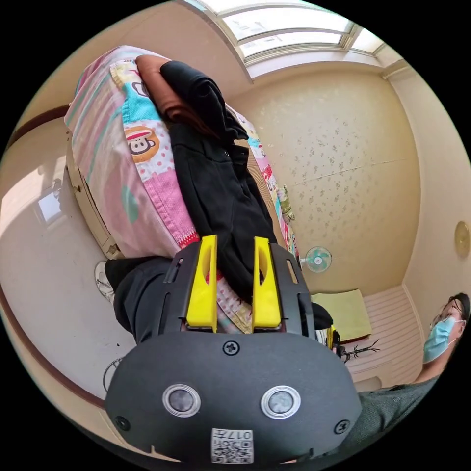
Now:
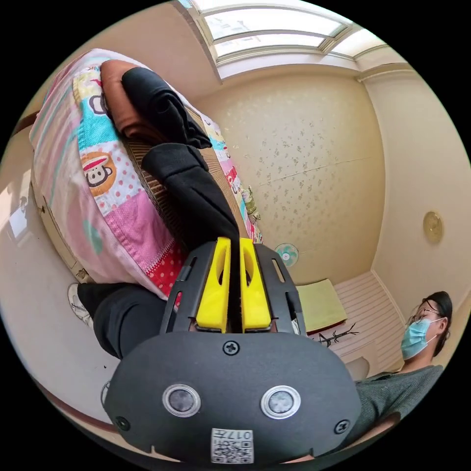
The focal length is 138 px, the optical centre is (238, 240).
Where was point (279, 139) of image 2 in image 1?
[314, 138]
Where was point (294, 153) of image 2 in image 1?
[329, 153]
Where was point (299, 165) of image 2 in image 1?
[335, 165]
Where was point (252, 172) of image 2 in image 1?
[287, 171]
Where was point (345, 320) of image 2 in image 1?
[369, 335]
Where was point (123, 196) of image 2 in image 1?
[164, 166]
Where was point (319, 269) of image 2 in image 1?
[351, 278]
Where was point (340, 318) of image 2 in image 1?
[364, 332]
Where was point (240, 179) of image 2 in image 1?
[275, 177]
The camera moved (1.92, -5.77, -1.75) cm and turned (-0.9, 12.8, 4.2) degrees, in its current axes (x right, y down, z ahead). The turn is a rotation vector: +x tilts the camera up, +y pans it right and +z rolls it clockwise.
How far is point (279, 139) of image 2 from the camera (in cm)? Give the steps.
In image 1: (314, 138)
Lens distortion: too large to triangulate
Depth ≈ 157.3 cm
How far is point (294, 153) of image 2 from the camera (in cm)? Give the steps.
In image 1: (329, 153)
Lens distortion: too large to triangulate
Depth ≈ 165.9 cm
